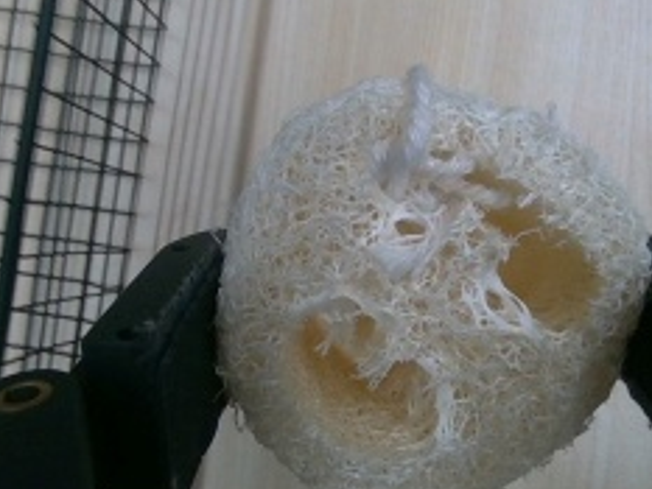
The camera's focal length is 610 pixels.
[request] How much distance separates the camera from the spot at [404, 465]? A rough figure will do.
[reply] 8 centimetres
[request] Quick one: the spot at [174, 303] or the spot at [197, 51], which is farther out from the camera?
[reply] the spot at [197, 51]
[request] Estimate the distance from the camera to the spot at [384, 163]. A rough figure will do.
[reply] 8 centimetres
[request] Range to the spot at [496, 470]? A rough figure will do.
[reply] 8 centimetres
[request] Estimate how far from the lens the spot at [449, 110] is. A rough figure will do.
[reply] 8 centimetres
